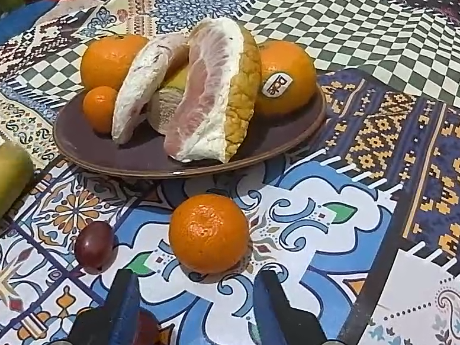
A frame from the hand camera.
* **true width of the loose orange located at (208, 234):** 3.6 centimetres.
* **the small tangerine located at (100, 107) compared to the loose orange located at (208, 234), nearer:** The loose orange.
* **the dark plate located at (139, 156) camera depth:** 22.7 centimetres.
